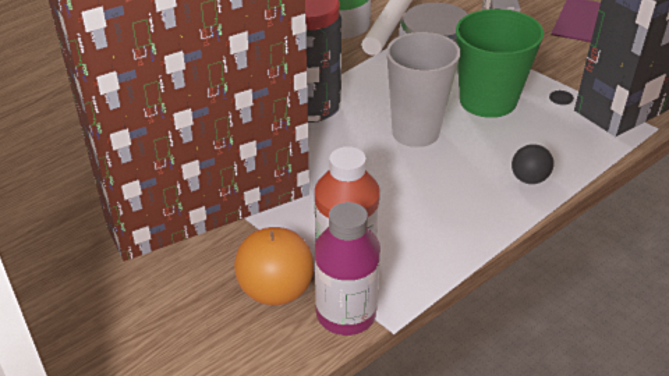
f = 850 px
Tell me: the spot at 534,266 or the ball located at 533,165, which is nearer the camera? The ball located at 533,165.
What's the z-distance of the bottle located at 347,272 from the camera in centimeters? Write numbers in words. Sixty-eight centimetres.
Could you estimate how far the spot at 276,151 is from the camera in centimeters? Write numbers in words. Eighty centimetres.
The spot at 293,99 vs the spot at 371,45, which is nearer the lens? The spot at 293,99.
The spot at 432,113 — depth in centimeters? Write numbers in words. Eighty-nine centimetres.
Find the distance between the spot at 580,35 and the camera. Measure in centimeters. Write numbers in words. One hundred eight centimetres.
